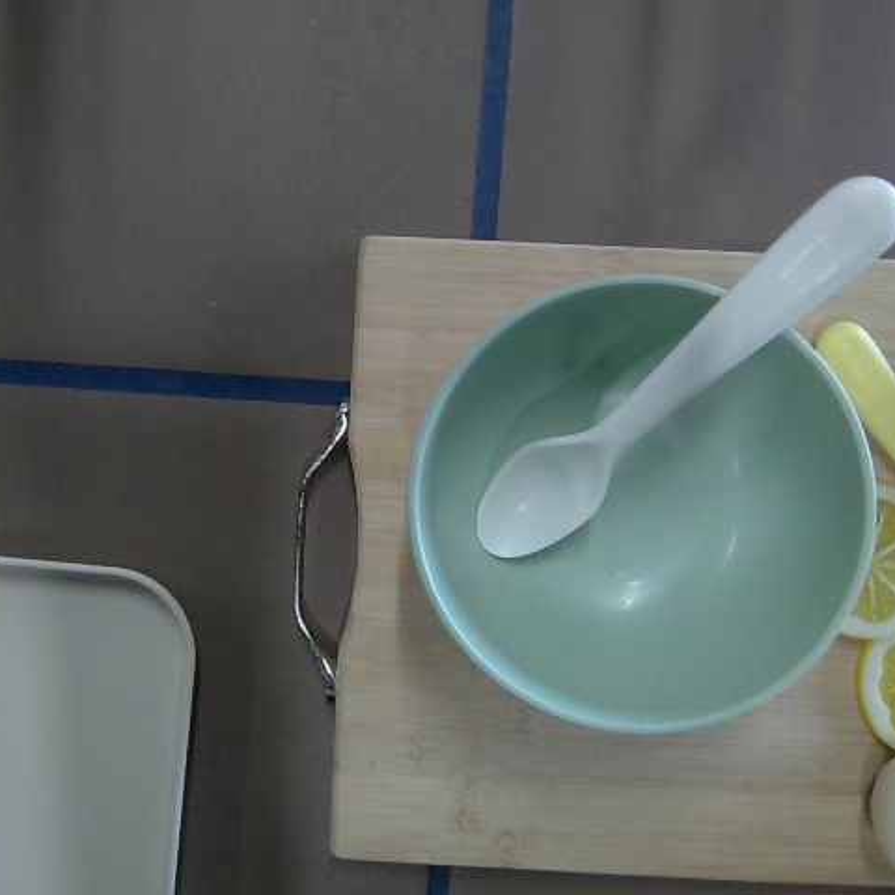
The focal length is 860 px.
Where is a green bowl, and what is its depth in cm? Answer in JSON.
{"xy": [715, 573], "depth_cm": 29.1}
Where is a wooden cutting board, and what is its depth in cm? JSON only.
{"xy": [454, 774], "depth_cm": 33.0}
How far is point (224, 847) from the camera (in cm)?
34.7
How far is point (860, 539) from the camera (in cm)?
25.4
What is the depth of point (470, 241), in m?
0.325
